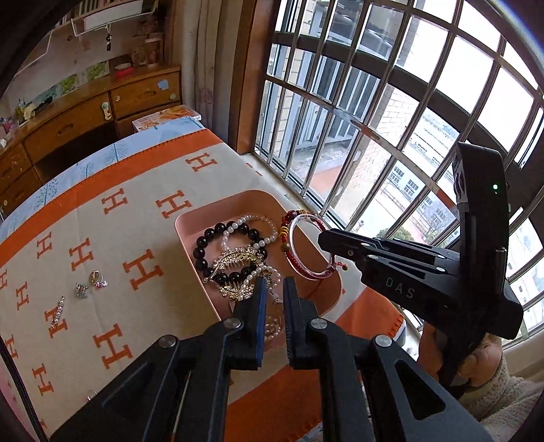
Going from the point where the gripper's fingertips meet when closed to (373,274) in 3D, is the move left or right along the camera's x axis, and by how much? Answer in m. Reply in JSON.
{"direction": "right", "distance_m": 0.062}

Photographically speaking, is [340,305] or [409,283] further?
[340,305]

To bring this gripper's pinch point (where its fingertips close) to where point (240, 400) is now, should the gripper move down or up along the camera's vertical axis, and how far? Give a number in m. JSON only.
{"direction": "down", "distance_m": 0.141}

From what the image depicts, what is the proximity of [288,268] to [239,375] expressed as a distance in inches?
5.56

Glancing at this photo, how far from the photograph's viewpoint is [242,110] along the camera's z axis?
2.525ft

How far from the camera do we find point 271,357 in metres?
0.196

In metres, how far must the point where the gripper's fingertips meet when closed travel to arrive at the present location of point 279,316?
0.103

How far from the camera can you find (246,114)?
2.628 ft

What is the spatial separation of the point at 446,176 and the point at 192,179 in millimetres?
550

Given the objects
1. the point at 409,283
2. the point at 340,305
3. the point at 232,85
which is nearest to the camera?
the point at 409,283

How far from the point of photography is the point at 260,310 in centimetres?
8.2

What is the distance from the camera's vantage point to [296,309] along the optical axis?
8.4 cm

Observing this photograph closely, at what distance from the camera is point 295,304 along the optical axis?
0.287ft

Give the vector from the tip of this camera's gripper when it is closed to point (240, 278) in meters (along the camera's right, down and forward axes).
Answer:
(-0.034, 0.019, 0.101)

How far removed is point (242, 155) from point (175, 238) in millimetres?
811

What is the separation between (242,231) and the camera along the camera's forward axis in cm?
27.1

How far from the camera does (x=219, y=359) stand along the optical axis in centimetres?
5.2

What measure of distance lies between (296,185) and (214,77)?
0.652 meters

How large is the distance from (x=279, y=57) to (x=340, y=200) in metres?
0.624

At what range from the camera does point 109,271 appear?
214 mm

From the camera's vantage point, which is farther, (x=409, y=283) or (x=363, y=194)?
(x=363, y=194)

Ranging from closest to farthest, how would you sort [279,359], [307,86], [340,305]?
[279,359] → [340,305] → [307,86]

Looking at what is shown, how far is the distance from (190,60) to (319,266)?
3.253 feet

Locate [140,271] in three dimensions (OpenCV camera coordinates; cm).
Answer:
(-16.5, 5.2, 22.5)

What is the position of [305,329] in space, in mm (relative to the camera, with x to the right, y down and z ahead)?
(13, 37, 71)

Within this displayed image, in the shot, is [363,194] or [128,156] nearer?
[128,156]

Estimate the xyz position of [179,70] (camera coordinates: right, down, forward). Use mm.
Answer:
(-412, -721, 666)
